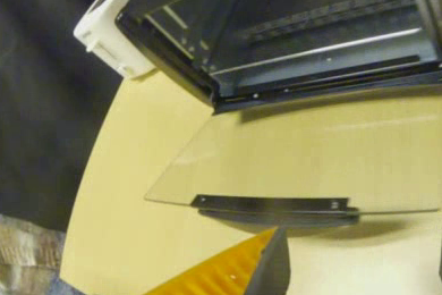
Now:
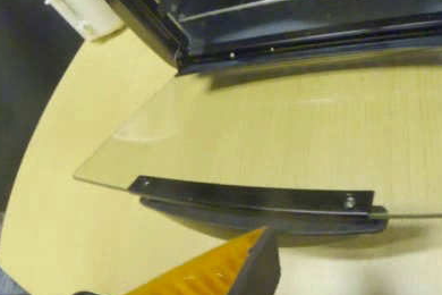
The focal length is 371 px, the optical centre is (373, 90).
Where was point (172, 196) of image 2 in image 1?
[225, 208]
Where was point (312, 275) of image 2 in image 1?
[317, 261]
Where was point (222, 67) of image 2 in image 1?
[249, 105]
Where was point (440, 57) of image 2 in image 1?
[414, 91]
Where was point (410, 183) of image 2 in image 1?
[393, 189]
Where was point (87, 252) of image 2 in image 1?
[149, 257]
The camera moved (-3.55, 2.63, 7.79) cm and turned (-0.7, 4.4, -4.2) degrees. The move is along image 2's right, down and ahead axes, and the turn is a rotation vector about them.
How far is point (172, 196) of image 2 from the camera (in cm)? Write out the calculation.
In image 1: (225, 208)
Lens distortion: too large to triangulate
Depth by eye ≈ 16.1 cm
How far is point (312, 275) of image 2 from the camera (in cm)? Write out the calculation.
In image 1: (317, 261)
Lens distortion: too large to triangulate
Depth by eye ≈ 19.4 cm
